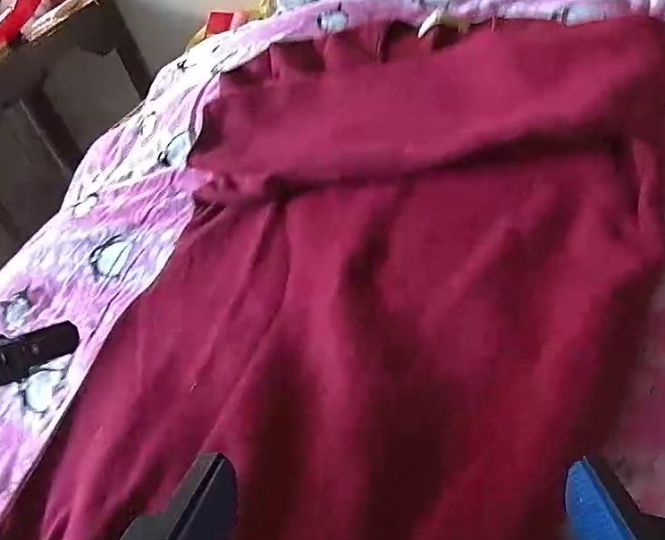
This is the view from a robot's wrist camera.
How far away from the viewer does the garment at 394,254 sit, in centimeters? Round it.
Depth: 30 cm.
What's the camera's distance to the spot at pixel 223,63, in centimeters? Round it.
I'd say 60 cm.
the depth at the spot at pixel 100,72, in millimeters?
About 2031 mm.
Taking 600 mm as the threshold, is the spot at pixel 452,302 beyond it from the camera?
Nope
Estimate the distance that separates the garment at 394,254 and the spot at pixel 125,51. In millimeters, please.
Around 2009 mm.
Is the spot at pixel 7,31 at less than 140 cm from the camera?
Nope
